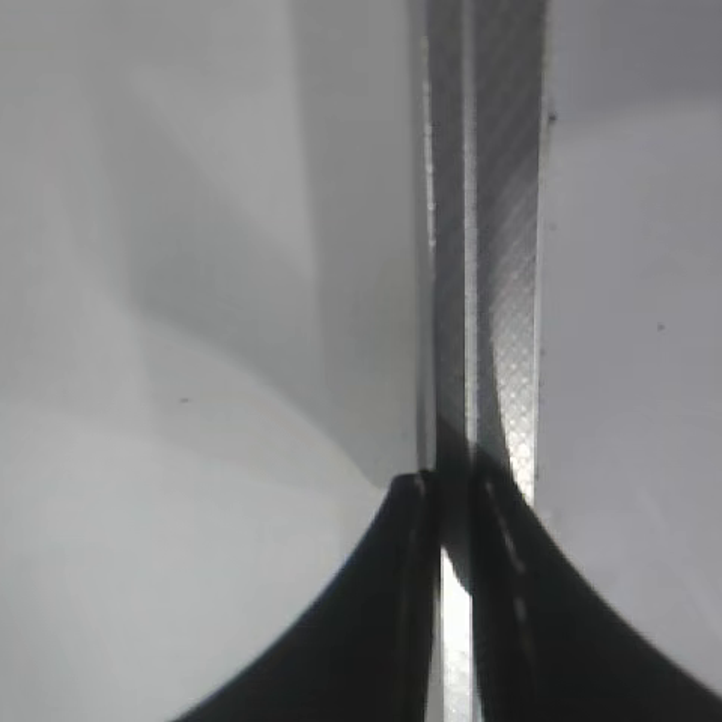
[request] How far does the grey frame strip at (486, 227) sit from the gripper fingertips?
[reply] 2.1 inches
